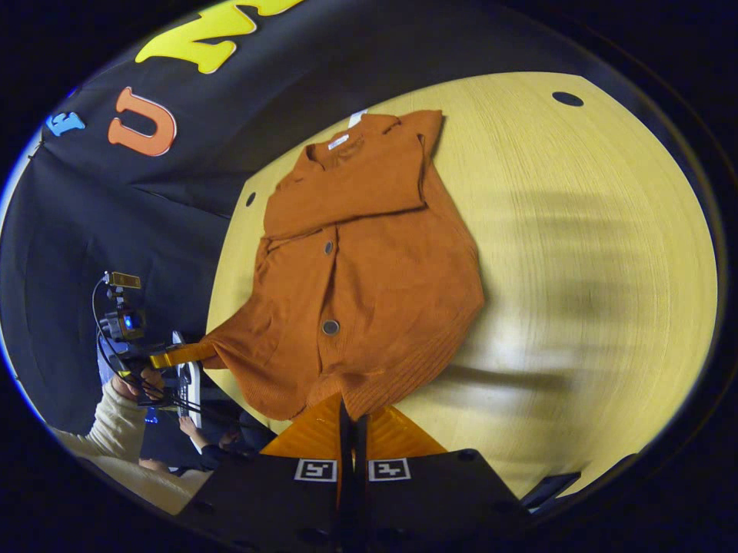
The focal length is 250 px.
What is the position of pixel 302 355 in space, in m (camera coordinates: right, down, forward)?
(-0.098, 0.134, 0.342)

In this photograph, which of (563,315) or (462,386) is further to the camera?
(462,386)

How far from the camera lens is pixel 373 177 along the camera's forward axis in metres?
0.347

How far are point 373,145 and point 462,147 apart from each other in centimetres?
16.4

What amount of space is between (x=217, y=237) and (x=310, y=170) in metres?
0.764

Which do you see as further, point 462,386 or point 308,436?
point 462,386

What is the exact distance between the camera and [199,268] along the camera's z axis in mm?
1008

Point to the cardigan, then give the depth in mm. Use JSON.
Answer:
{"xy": [368, 253], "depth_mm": 327}

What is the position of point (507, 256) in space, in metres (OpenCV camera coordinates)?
(0.142, -0.023, 0.223)

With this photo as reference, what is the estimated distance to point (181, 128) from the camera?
380 millimetres

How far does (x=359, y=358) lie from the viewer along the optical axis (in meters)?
0.280

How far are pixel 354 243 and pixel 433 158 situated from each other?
0.613 ft

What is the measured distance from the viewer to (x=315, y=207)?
413 millimetres

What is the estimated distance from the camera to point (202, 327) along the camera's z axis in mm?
1170

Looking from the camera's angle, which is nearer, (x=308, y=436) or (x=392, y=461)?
(x=392, y=461)

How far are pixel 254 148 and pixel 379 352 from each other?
2.317ft

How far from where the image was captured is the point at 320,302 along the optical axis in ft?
1.098

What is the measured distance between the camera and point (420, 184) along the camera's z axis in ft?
0.948
